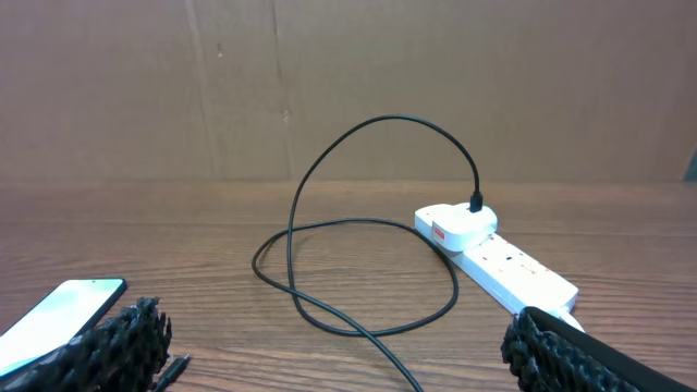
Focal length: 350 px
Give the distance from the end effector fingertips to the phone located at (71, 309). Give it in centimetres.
39.3
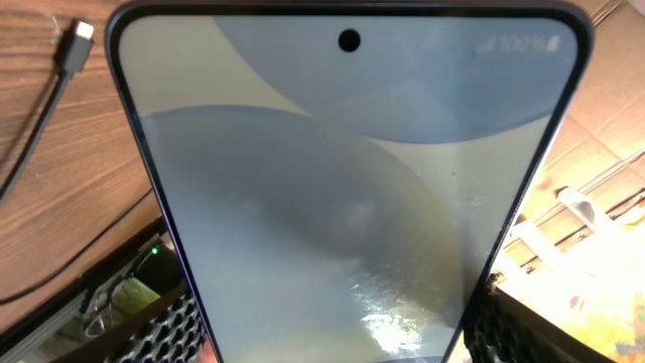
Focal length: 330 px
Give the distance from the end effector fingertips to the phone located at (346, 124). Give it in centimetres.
5.7
